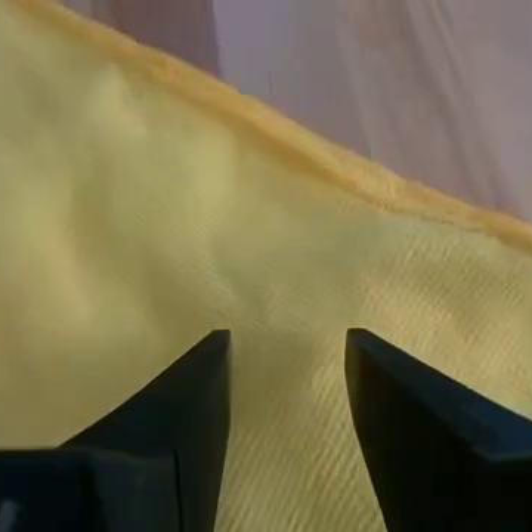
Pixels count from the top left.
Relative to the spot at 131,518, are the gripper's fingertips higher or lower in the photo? The gripper's fingertips are higher in the photo.
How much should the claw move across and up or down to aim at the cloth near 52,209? To center the cloth near 52,209 on the tool axis, the gripper moves 68 millimeters to the left and 23 millimeters up.
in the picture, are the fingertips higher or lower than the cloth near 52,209 In the picture, the fingertips appear lower than the cloth near 52,209.
